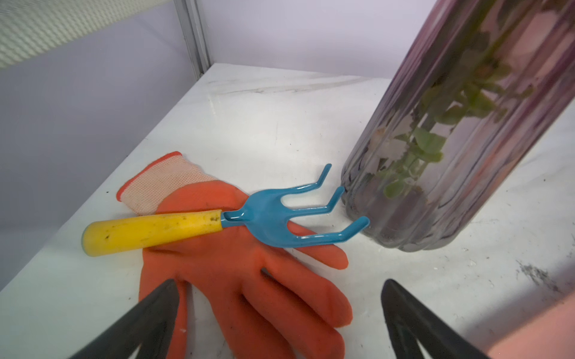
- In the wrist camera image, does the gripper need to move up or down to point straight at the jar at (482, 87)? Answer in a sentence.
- To point straight at the jar at (482, 87), the robot's hand shifts in its camera picture up.
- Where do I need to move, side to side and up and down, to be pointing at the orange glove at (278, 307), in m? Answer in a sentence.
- For the TCP to aim directly at the orange glove at (278, 307), the required in-plane correction is 0.00 m to the left and 0.04 m down.
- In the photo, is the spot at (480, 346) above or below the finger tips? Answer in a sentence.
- The spot at (480, 346) appears below the finger tips in the photo.
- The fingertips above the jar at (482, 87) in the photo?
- No.
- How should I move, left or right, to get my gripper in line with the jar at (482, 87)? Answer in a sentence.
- The lateral correction needed for the jar at (482, 87) is to the right.
